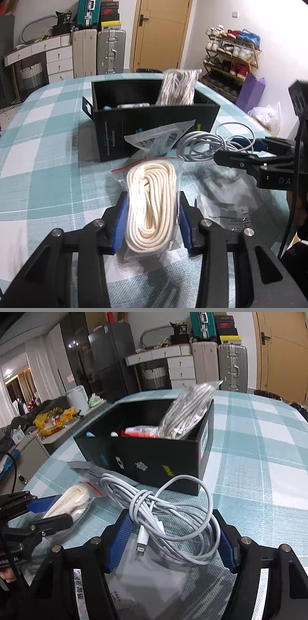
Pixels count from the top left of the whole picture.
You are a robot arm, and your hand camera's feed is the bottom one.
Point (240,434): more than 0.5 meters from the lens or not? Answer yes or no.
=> No
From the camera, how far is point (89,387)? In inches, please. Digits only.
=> 97.1
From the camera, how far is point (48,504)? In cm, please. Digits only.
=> 15.1
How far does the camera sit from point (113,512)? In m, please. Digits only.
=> 0.169
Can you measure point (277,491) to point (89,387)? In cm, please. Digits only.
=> 323.5
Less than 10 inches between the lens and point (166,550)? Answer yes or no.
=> Yes
